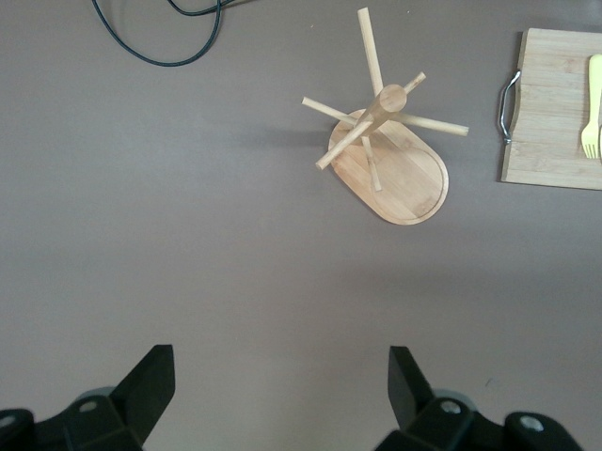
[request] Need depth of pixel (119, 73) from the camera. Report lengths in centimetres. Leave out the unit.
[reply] 59.3
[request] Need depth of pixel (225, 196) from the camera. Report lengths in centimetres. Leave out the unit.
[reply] 61.6
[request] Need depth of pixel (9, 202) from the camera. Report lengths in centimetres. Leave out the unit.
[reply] 62.0
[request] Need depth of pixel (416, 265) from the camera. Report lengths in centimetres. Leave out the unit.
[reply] 62.7
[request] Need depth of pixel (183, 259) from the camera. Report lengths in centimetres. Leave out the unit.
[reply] 63.0
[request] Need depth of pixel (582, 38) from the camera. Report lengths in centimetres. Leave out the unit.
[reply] 56.3
